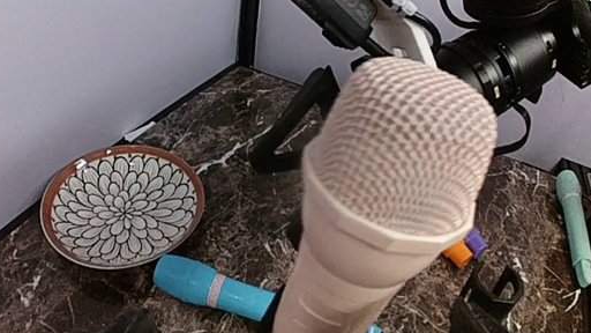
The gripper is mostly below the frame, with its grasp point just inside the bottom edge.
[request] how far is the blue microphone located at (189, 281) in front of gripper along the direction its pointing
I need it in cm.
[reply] Around 20.1 centimetres forward.
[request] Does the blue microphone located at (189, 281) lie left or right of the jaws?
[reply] Left, that's it.
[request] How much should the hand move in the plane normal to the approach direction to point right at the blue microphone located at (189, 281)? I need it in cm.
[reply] Go 10.5 centimetres left and 20.1 centimetres down.
